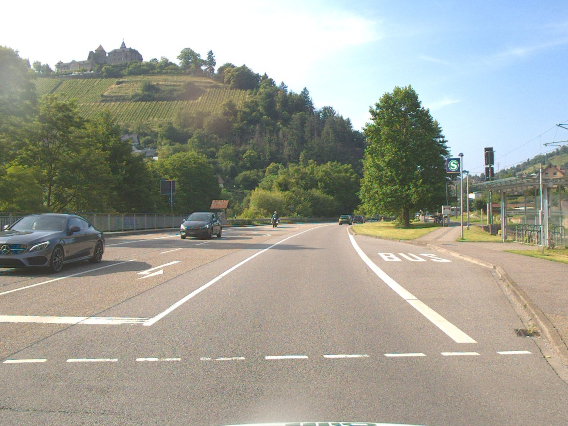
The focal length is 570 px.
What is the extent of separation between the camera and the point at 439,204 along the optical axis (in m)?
62.7

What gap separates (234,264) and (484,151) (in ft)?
105

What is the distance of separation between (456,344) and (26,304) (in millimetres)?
6978

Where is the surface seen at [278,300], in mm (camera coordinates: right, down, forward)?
(-106, 1499, 10363)

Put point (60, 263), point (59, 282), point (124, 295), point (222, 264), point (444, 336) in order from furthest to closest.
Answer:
point (222, 264)
point (60, 263)
point (59, 282)
point (124, 295)
point (444, 336)

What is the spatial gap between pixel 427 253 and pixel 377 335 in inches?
673

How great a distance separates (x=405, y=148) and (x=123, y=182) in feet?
97.4

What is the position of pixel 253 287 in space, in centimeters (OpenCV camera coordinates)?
(-65, 150, 1221)

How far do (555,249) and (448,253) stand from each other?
4.56m

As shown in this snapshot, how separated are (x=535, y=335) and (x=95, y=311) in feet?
21.1

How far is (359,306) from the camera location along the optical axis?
9.72 m

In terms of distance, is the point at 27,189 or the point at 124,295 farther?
the point at 27,189

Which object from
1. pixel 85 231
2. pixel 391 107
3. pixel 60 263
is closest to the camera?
pixel 60 263

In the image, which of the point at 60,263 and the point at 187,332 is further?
the point at 60,263

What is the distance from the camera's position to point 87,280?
1311 cm

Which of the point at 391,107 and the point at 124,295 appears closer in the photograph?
the point at 124,295

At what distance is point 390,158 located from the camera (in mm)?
61659

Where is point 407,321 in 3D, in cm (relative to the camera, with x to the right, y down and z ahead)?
(180, 150, 827)

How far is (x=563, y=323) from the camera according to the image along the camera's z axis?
7.77m

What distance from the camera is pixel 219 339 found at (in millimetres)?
7071

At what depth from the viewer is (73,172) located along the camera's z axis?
4350 cm

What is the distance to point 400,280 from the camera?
13.6m

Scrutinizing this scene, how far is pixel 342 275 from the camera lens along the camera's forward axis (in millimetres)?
14586
